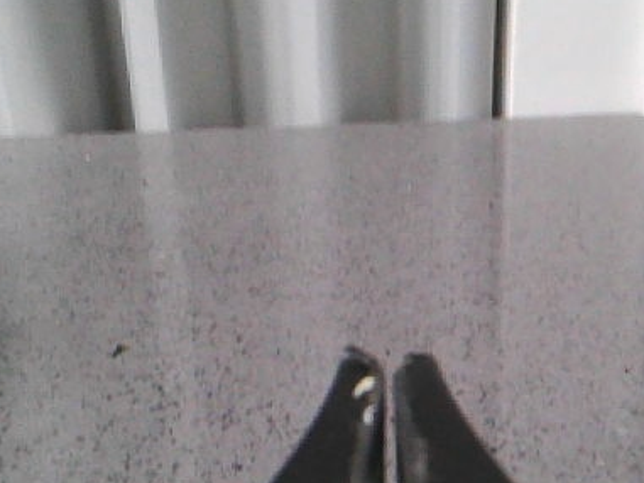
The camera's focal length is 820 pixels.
What's the z-distance of the spot at pixel x=622, y=68 from the camera? 66.1 cm
What's the z-distance of the spot at pixel x=68, y=125 from the camera? 67.8 cm
What's the z-distance of the spot at pixel x=403, y=380 from the camera? 10.4 cm
What's the z-distance of the spot at pixel x=159, y=468 from the camera? 28.0 cm
What's the z-distance of the spot at pixel x=325, y=434 from the camera? 9.2 cm
What's the z-distance of the spot at pixel x=225, y=247 from the camera? 44.5 cm
quick q: the spot at pixel x=68, y=458 under 59 cm from the cam? Yes
